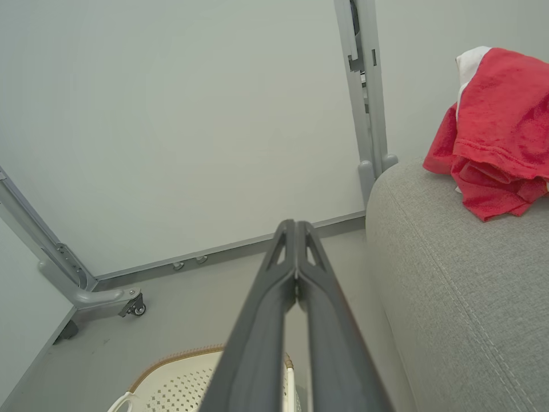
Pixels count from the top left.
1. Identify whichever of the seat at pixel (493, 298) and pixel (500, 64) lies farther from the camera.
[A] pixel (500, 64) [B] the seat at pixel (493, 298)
A
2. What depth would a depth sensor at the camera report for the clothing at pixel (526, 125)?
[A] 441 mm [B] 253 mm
B
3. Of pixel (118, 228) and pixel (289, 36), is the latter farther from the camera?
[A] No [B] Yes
A
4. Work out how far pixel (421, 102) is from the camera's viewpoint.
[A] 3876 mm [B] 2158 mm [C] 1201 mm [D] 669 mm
D
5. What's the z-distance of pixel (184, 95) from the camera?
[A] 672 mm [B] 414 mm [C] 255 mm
A
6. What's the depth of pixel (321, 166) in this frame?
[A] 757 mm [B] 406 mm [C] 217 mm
A
